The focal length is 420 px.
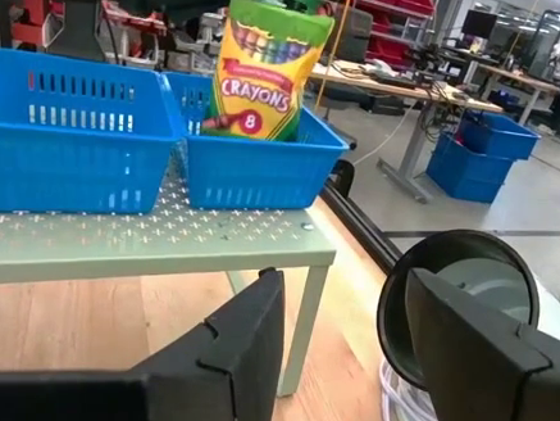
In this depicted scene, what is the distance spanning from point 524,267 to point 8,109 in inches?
15.04

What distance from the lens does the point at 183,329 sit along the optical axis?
39.0cm

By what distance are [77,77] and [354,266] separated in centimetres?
38.7

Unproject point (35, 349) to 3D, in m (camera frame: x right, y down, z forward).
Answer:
(-0.196, 0.112, 0.340)

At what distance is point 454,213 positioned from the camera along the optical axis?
284.4 cm

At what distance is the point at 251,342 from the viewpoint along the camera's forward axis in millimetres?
68

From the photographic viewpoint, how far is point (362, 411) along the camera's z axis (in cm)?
35.3

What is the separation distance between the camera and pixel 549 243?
275.2 cm

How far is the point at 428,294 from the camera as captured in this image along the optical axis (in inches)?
3.44

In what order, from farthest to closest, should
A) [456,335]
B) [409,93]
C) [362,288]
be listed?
[409,93] > [362,288] > [456,335]

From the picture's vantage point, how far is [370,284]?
1.725ft

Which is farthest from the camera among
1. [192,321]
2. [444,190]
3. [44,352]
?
[444,190]

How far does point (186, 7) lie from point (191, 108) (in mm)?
86

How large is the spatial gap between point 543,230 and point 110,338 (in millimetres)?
3303

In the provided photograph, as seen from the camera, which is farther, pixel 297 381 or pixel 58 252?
pixel 297 381

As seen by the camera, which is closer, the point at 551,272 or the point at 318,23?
the point at 318,23

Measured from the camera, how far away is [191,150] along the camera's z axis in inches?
10.10

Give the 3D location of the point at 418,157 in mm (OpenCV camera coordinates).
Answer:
(1062, -407, 3107)

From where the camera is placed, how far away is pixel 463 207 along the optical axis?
2983 mm

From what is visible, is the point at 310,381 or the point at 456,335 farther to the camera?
the point at 310,381

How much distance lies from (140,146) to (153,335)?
20.6cm

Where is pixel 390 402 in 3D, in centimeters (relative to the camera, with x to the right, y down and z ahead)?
(10.0, 17.3, 36.5)

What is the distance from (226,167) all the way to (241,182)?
1.7 cm
